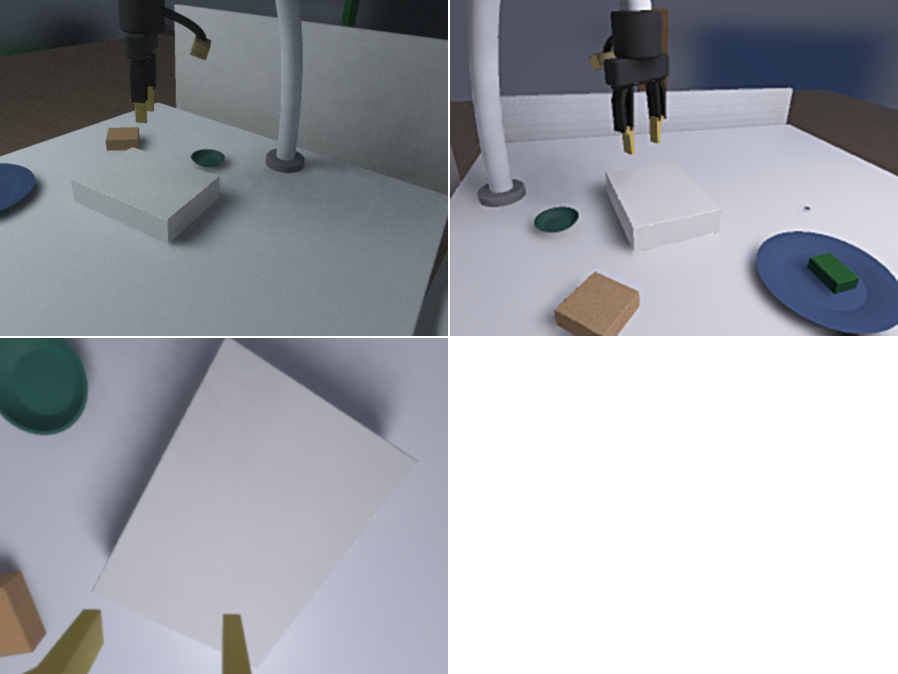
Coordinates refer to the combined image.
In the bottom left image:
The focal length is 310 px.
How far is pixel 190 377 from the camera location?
9.90 inches

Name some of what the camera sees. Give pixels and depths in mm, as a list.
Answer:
- box (249, 506): 234 mm
- bowl (34, 379): 243 mm

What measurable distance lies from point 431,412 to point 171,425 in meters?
0.221

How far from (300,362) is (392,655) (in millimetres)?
322

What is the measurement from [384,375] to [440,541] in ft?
0.557

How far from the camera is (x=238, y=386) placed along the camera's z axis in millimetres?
208

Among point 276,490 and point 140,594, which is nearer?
point 276,490

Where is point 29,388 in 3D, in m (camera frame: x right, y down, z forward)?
(-0.156, -0.094, 0.245)

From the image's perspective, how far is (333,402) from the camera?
0.859 feet

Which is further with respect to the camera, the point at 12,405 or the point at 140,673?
the point at 140,673

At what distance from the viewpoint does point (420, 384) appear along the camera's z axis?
26.0 cm

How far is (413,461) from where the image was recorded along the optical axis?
0.747 feet

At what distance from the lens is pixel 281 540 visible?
243 mm

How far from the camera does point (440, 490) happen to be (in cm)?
28.9

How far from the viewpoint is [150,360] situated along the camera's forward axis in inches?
9.70

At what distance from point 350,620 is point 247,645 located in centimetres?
12.6

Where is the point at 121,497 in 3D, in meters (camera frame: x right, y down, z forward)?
(-0.093, -0.007, 0.280)

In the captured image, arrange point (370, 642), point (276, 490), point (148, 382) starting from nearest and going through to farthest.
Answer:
1. point (276, 490)
2. point (148, 382)
3. point (370, 642)
